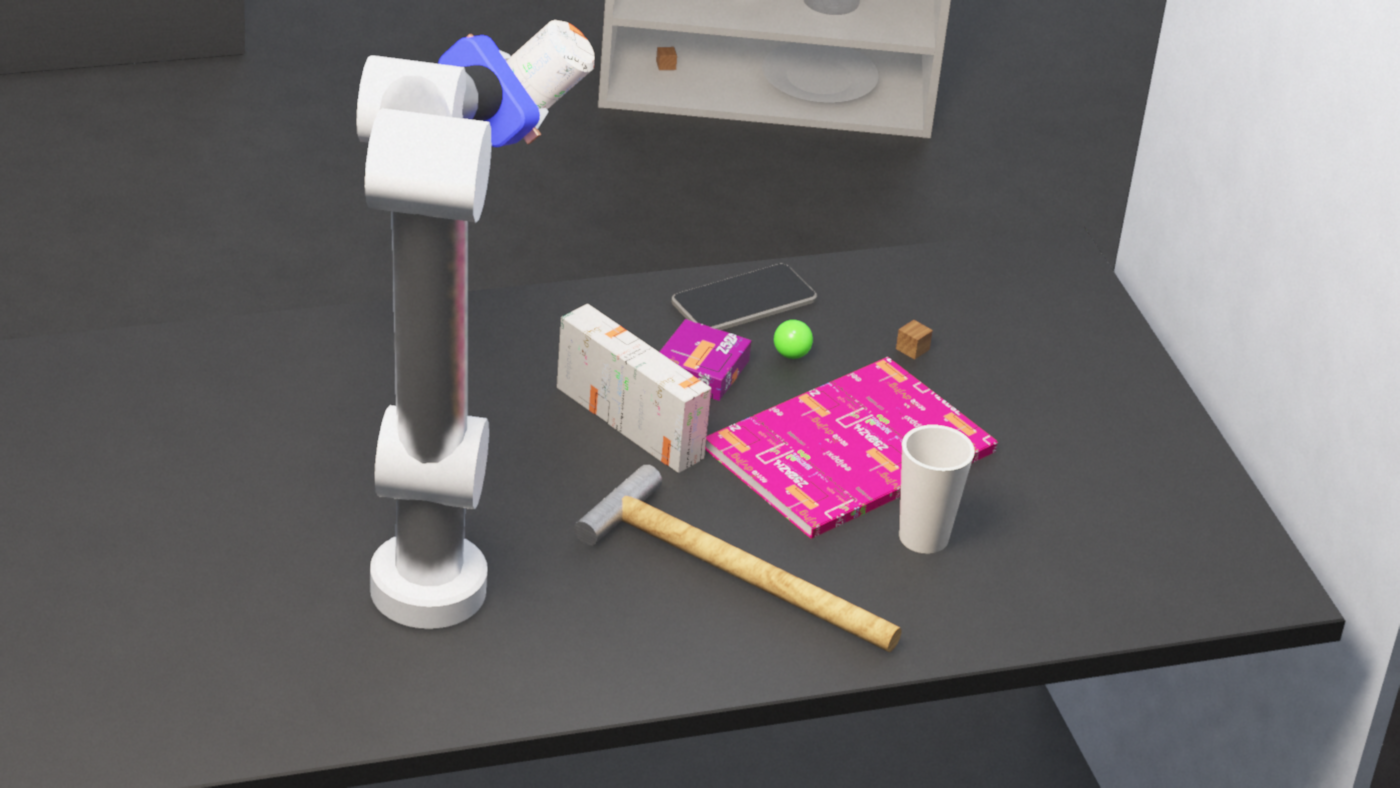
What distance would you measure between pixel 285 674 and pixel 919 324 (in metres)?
0.821

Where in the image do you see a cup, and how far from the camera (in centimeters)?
(932, 485), 289.3 centimeters

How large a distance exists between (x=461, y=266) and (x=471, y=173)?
0.127m

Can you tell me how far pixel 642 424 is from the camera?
9.949ft

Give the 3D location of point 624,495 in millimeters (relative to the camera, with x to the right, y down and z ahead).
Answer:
(-72, 97, 2948)

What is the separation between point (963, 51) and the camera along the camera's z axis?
5053mm

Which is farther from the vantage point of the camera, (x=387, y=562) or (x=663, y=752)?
(x=663, y=752)

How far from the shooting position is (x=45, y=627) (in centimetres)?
277.7

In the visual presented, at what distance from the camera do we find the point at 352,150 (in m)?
4.680

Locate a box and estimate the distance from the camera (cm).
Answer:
[708, 355], 313.3 cm

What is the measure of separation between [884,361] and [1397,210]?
0.575 m

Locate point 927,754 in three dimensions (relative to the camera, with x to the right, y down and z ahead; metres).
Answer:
(0.276, 0.438, 3.729)

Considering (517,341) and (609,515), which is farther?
(517,341)

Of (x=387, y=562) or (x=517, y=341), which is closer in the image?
(x=387, y=562)

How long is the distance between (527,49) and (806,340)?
1.366ft

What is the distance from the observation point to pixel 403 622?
2810 millimetres

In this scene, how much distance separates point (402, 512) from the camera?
2770 mm

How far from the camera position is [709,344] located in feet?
10.328

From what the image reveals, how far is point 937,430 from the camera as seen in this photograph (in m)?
2.932
